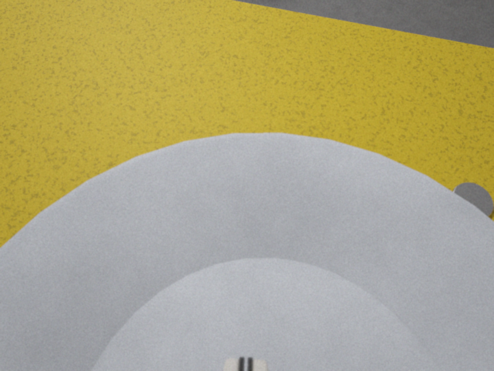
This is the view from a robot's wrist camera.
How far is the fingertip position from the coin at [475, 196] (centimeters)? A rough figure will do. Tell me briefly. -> 14cm, roughly.
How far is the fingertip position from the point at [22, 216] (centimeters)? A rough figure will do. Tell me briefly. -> 13cm, roughly.
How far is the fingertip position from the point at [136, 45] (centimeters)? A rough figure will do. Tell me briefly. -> 18cm, roughly.
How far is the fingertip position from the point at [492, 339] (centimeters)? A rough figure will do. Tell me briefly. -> 10cm, roughly.
